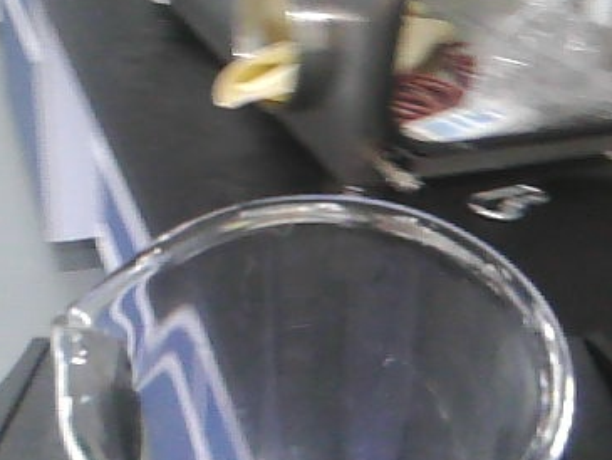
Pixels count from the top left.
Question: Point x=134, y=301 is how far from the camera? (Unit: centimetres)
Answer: around 12.1 centimetres

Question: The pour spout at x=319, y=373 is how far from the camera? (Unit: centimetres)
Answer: around 14.2 centimetres

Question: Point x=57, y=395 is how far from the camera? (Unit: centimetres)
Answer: around 9.9 centimetres

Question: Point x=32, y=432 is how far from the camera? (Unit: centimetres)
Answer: around 9.3 centimetres

